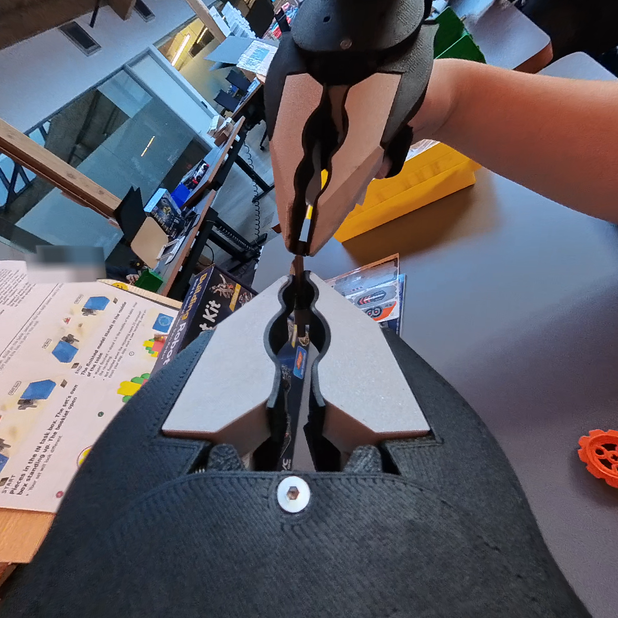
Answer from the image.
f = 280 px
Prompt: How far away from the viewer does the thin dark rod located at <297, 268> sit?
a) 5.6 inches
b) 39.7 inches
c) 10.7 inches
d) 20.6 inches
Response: a

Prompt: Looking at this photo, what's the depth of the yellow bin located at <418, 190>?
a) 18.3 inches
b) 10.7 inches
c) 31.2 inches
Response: a

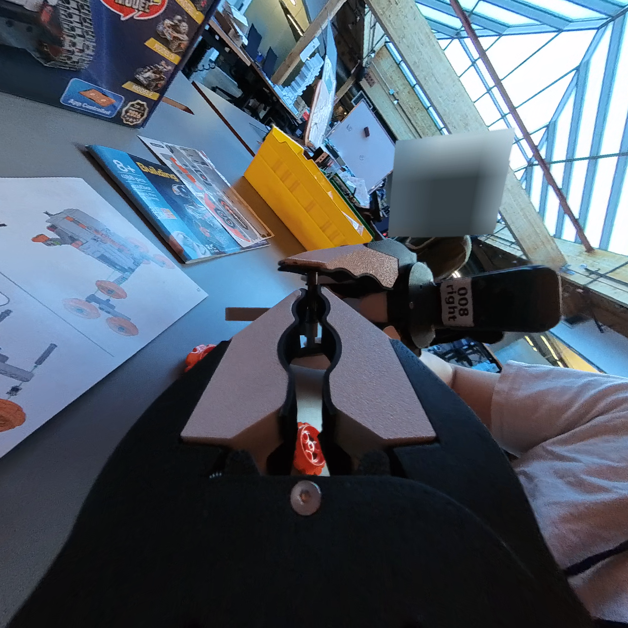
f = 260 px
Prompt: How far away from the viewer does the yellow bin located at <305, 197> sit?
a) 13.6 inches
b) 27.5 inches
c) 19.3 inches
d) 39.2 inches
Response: c

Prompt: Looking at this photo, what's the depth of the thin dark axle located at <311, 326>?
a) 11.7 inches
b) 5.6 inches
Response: b

